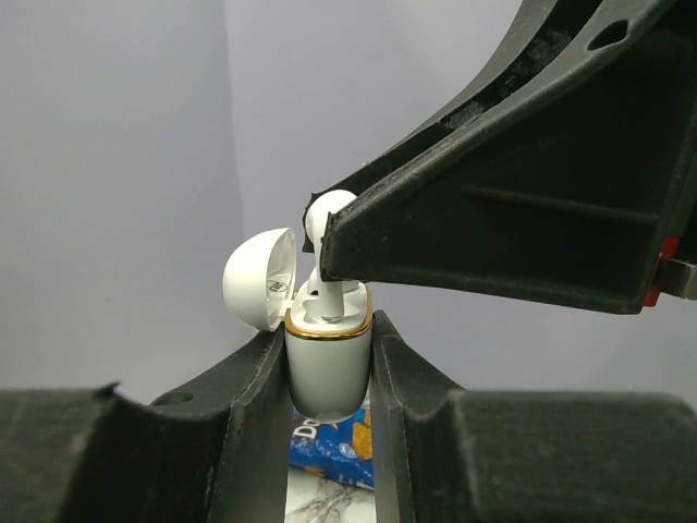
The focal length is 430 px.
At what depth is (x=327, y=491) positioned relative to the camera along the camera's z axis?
0.58 m

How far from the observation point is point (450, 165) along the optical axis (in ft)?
0.33

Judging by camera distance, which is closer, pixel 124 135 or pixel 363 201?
pixel 363 201

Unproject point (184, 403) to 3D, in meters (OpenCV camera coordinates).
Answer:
(-0.028, 0.023, 0.071)

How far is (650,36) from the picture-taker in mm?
97

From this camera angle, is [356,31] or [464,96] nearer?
[464,96]

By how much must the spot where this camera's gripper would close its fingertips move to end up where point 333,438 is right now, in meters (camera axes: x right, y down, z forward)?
(-0.019, 0.228, 0.463)

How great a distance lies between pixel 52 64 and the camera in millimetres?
551

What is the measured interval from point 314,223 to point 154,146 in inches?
27.36

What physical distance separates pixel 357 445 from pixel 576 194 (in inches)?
22.78

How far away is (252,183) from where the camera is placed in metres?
0.87

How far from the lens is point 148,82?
0.68m

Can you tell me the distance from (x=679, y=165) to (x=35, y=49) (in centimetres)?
69.1

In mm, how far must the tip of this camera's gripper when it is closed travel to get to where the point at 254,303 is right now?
51

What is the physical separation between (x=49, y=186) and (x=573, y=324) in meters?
0.78

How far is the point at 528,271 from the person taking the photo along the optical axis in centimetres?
11.2

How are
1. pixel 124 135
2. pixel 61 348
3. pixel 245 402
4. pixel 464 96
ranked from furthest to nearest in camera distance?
pixel 124 135 → pixel 61 348 → pixel 464 96 → pixel 245 402

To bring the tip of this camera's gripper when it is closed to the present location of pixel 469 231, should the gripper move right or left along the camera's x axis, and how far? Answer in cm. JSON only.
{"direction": "right", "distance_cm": 3.6}

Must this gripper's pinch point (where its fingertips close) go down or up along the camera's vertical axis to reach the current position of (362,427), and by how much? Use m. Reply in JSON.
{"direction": "down", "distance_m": 0.231}

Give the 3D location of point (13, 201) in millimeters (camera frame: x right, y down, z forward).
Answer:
(-423, -82, 529)

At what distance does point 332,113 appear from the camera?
74.5 centimetres

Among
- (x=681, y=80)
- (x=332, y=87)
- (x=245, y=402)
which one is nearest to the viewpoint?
(x=245, y=402)

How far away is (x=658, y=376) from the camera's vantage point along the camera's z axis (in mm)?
633

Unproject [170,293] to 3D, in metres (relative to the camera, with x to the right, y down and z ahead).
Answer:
(-0.326, 0.048, 0.765)

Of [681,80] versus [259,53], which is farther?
[259,53]

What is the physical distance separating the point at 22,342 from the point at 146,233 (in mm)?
234

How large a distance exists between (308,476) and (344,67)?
0.65 metres
